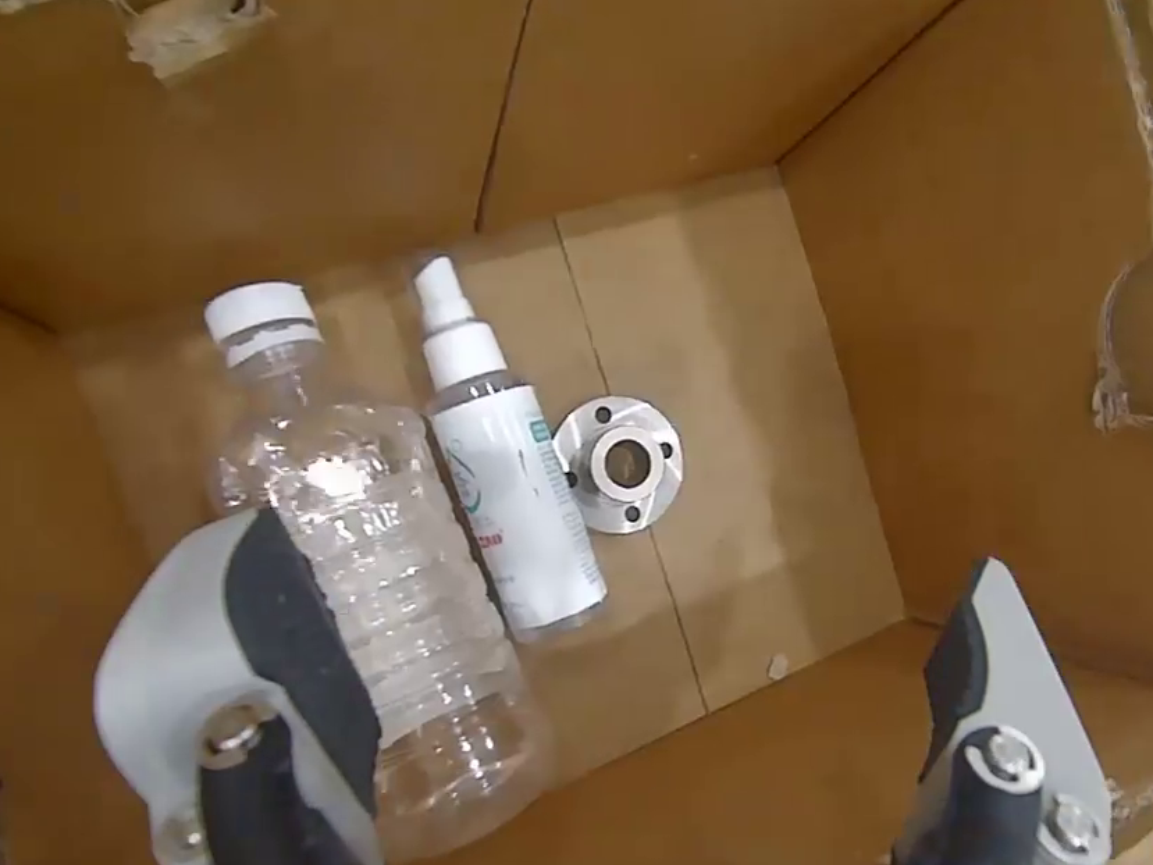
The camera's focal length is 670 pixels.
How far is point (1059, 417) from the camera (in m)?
0.215
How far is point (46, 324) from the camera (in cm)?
20.0
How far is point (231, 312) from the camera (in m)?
0.190
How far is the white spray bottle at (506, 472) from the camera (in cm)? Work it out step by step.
Actual size ≈ 13.5 cm
Edge pixels: (428, 264), (565, 628)
Apparent size = sqrt((565 - 428)^2 + (628 - 264)^2) = 389 px
Depth = focal length * actual size / apparent size = 670 * 13.5 / 389 = 23.3 cm
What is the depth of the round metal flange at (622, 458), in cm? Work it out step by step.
Actual size ≈ 5.6 cm
Edge pixels: (601, 396), (647, 526)
Apparent size = sqrt((647 - 601)^2 + (526 - 396)^2) = 138 px
Depth = focal length * actual size / apparent size = 670 * 5.6 / 138 = 27.2 cm
